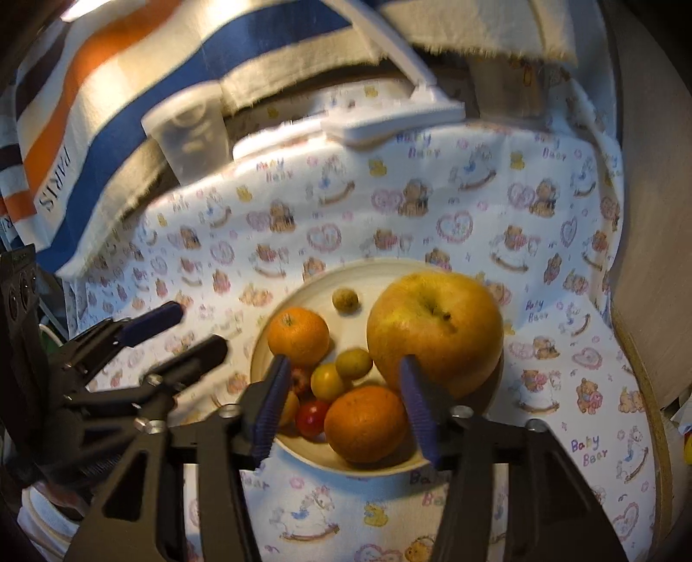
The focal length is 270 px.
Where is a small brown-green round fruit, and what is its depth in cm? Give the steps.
Location: (354, 363)
Endpoints: (349, 349), (358, 378)
Size in the image = √((358 - 349)² + (378 - 349)²) = 30 px
Actual size ≈ 2.0 cm
Distance from the camera = focal length × actual size / size in the image = 270 × 2.0 / 30 = 18.0 cm
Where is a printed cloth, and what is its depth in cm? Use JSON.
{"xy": [522, 211], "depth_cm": 20.1}
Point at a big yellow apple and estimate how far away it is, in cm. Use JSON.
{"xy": [443, 319], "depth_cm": 12.6}
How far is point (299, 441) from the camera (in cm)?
15.7
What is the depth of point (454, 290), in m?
0.14
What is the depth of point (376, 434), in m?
0.13
